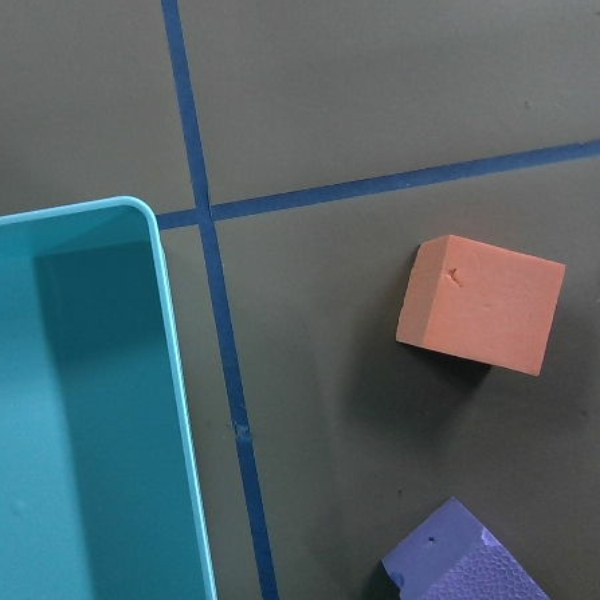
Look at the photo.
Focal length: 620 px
(1) Can the hand, opened 20 cm, get around the orange cube located at x=479, y=304?
Solution: Yes.
